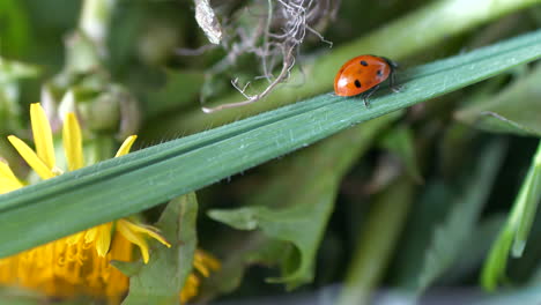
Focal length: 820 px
### Estimate depth: the green leaf at (299, 200).
About 115 millimetres

